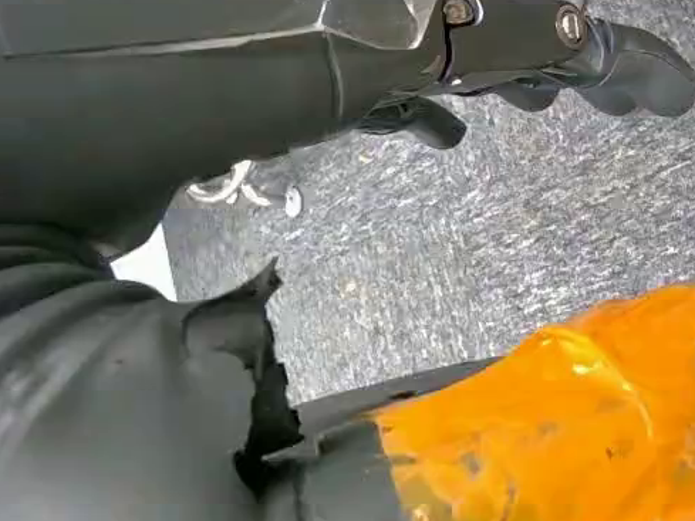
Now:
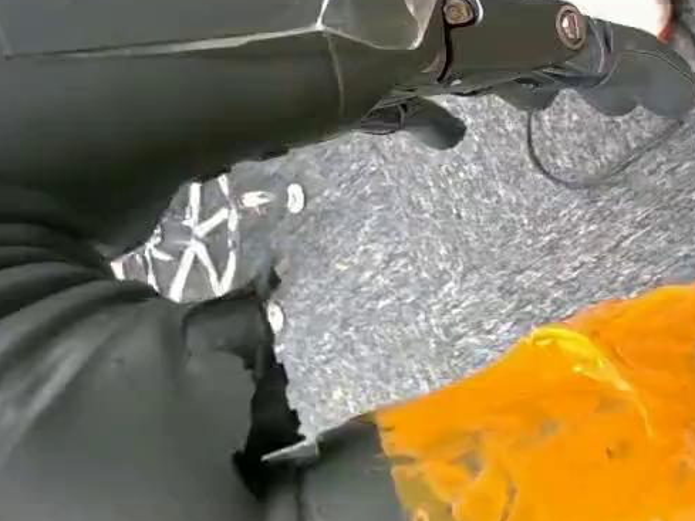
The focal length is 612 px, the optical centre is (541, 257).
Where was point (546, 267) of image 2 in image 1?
[576, 188]
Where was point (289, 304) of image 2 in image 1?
[308, 191]
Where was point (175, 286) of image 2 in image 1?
hidden
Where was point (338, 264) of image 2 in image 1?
[361, 156]
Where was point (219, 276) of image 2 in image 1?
hidden
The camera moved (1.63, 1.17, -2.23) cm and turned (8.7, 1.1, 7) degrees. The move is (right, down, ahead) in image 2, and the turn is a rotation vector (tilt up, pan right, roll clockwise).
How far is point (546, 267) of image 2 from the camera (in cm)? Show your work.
Same point in image 1: (576, 188)
Lens distortion: small
Without the rotation = (576, 188) rotated by (-8.7, -1.1, -7) degrees = (561, 278)
Shift in x = 561 - 546 = 15 px
Pixels from centre = 561 - 541 = 20 px
Depth = (focal length * move right - pixels from centre * move ahead) / shift = (612 * 1.63 - 20 * (-2.23)) / 15 = (997.56 - (-44.6)) / 15 = 1042.16 / 15 = 69.5 cm
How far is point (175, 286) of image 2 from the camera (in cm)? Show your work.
Same point in image 1: hidden, so can't triangulate
Depth by eye ≈ 113.1 cm
